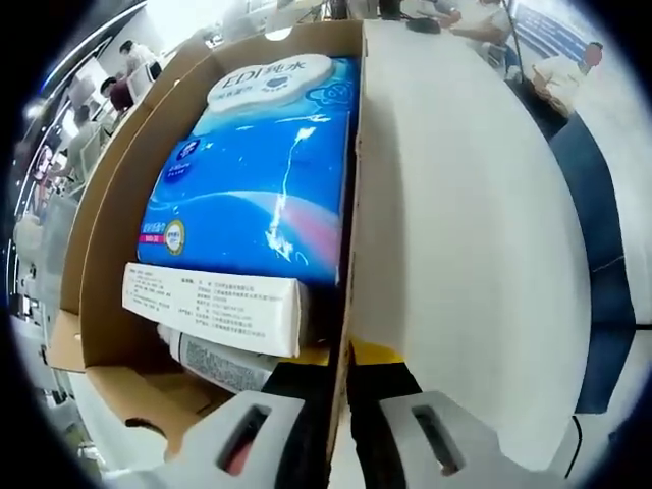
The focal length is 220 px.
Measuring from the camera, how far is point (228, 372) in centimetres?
8.6

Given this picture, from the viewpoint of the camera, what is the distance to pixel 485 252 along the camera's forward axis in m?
0.135

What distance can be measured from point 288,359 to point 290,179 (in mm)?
74

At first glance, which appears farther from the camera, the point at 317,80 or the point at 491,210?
the point at 491,210

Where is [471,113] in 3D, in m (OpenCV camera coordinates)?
(0.155, -0.154, 0.176)

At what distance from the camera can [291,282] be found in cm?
7.0

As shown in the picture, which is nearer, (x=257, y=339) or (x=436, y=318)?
(x=257, y=339)

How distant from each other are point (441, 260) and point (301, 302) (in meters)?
0.108

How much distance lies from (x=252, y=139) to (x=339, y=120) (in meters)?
0.048

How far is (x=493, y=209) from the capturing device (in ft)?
0.470

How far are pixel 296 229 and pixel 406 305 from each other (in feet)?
0.297

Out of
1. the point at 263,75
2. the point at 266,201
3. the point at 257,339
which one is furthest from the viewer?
the point at 263,75

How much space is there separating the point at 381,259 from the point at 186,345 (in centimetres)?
13.6

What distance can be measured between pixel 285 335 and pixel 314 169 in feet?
0.220

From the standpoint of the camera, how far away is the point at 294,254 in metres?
0.079

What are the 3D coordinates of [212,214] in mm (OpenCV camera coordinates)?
(-57, -15, 86)

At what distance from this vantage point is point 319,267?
79 mm

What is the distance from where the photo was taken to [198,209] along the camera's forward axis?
8.8 cm

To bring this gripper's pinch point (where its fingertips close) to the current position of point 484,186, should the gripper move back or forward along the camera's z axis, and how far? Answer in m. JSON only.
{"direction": "forward", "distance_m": 0.025}

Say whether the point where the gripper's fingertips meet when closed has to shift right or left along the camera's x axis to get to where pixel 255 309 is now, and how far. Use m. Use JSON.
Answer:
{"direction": "left", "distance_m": 0.025}

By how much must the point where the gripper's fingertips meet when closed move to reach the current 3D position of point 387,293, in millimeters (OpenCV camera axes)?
(36, -20, 10)

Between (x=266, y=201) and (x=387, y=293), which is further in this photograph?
(x=387, y=293)

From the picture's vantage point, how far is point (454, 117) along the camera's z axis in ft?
0.573

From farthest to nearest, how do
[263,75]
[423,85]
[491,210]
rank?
[423,85], [491,210], [263,75]

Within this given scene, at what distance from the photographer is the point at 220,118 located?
11.5 cm

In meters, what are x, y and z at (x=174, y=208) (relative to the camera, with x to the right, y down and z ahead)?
(-0.087, -0.021, 0.090)

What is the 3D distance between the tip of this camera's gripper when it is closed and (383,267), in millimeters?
52
